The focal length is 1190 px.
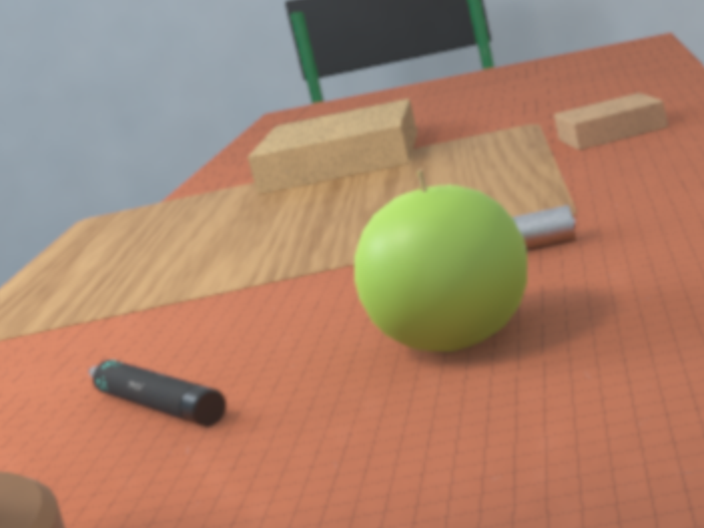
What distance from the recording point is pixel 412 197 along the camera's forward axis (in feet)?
1.783

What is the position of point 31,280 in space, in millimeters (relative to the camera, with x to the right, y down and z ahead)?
(-225, 9, 896)

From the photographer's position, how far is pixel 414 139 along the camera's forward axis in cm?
105.4

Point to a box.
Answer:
(610, 121)

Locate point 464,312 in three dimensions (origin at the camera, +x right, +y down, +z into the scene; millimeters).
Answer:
(49, 21, 523)

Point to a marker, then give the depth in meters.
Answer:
(159, 392), 0.563 meters

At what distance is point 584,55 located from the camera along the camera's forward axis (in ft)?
4.376

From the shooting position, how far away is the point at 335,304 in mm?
669

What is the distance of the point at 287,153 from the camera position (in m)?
0.983

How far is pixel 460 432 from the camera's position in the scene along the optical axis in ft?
1.550

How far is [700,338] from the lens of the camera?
19.56 inches

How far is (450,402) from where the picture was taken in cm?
50.2
